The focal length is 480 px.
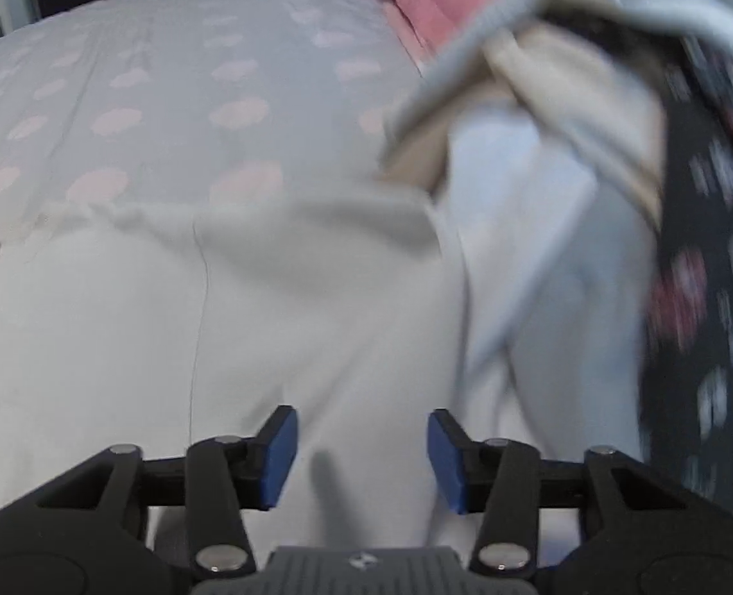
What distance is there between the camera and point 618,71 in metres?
0.168

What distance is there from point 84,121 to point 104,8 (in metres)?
0.793

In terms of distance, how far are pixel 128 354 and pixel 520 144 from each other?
27.4 cm

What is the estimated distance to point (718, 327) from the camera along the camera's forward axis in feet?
0.426

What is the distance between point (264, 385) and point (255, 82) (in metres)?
0.449

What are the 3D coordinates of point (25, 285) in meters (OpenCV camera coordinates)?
(-0.293, -0.011, 0.338)

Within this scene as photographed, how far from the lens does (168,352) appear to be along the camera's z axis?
0.990 ft

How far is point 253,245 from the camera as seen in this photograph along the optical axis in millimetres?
361

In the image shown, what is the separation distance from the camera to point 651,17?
12.9 cm

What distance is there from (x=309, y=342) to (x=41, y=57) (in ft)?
3.171

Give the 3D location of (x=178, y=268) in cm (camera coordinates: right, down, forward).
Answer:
(-14.6, -2.2, 35.3)

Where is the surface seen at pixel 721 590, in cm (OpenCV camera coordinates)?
(4.5, 3.7, 4.0)

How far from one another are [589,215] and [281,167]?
33.1 centimetres

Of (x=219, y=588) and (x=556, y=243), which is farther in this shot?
(x=556, y=243)

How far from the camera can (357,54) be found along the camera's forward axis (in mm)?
635

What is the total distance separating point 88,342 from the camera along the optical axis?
0.996ft

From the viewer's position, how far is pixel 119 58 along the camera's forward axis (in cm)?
68.3

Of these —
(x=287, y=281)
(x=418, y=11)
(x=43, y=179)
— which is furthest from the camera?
(x=418, y=11)

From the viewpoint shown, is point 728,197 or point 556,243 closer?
point 728,197

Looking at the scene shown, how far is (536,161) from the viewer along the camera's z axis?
194 millimetres

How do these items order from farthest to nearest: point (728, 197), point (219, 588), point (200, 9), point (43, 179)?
point (200, 9)
point (43, 179)
point (728, 197)
point (219, 588)

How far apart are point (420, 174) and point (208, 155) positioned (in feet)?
0.900

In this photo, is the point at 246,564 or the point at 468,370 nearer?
the point at 246,564
